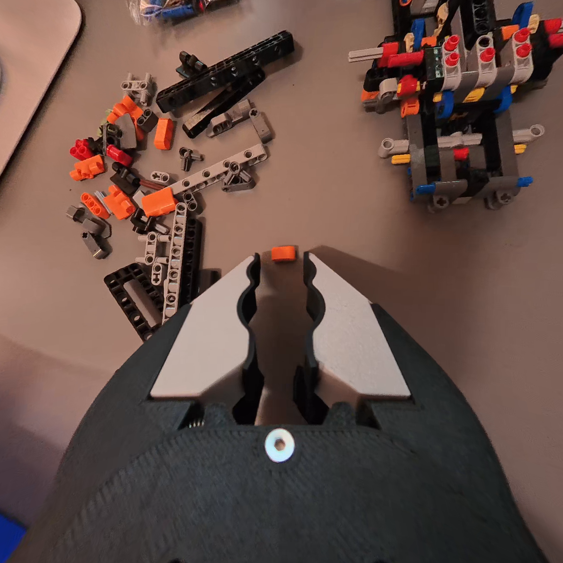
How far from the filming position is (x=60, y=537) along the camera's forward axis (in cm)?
4.1

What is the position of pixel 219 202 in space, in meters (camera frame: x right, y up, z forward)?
(-0.045, 0.057, 0.170)

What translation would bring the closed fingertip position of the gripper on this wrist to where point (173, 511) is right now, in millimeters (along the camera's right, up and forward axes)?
(-19, -55, -111)

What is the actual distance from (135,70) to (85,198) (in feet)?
0.377

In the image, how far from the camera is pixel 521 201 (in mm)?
138

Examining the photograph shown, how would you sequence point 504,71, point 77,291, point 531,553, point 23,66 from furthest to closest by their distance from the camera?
point 23,66 → point 77,291 → point 504,71 → point 531,553

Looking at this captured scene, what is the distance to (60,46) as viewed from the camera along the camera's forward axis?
0.206 m

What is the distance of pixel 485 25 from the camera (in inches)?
4.66

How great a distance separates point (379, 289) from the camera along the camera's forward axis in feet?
0.477

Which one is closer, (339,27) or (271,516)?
(271,516)

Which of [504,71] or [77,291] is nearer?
[504,71]

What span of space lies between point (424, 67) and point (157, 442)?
18.8cm

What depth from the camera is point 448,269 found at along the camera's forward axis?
140 millimetres

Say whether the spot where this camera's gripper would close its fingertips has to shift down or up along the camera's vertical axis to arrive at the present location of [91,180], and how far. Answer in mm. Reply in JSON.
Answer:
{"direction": "up", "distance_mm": 66}

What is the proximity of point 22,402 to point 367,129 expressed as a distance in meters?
0.317

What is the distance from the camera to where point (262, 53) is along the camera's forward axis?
157mm

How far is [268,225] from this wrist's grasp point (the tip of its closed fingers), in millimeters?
26

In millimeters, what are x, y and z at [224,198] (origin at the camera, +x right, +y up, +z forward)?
(-41, 59, 169)

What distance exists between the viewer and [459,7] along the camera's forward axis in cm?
13.0

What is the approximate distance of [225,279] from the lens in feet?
0.356

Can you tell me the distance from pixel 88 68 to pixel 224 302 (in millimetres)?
262

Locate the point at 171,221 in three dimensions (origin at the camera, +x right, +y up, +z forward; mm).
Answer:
(-81, 44, 174)

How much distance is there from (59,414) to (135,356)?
16.8cm

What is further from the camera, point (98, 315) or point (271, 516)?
point (98, 315)

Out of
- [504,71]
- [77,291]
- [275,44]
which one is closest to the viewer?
[504,71]

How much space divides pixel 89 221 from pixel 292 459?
212mm

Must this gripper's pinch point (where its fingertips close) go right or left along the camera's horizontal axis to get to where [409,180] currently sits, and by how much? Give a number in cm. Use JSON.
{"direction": "right", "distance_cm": 7.8}
